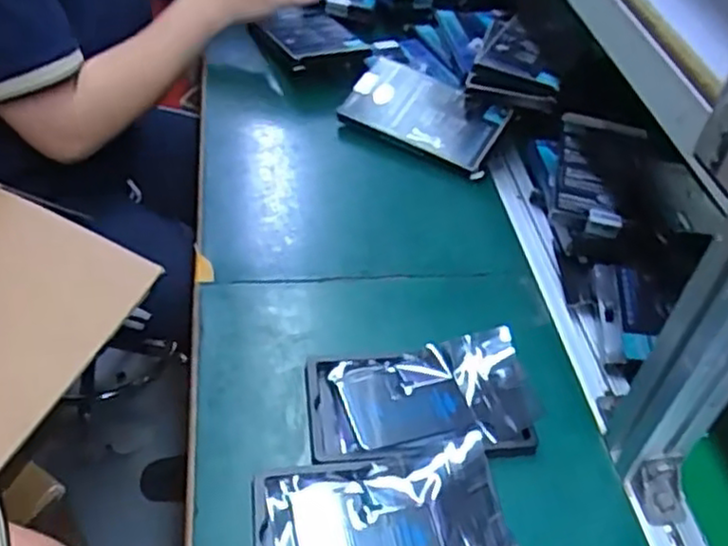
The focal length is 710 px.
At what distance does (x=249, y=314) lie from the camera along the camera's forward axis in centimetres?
57.5

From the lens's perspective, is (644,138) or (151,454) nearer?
(644,138)

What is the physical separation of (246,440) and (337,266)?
0.188 m

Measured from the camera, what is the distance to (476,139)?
2.444ft

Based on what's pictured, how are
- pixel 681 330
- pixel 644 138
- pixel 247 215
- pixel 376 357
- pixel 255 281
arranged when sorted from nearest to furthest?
pixel 681 330, pixel 376 357, pixel 255 281, pixel 247 215, pixel 644 138

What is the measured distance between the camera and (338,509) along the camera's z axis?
0.457 metres

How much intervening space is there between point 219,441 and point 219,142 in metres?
0.384

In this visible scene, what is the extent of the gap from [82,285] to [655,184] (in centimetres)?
52.0

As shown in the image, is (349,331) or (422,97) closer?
(349,331)

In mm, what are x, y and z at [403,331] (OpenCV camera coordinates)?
(32, 47, 562)

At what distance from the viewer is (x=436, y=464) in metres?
0.472

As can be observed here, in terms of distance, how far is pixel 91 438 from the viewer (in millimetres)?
1238

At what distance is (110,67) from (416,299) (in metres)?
0.419

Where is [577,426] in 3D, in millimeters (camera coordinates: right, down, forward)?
(159, 114, 518)

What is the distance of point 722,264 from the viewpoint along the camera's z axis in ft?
1.256

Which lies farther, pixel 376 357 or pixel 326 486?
pixel 376 357

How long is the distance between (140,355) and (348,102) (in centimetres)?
78.8

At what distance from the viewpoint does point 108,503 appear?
3.991ft

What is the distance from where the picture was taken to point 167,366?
4.197 ft

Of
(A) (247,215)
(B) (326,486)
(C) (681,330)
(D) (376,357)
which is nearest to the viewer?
(C) (681,330)

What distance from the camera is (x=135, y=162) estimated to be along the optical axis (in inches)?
39.69

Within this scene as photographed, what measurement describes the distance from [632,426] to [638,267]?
0.176m

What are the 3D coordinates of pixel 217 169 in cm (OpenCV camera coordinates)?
(-14.5, -10.3, 71.7)
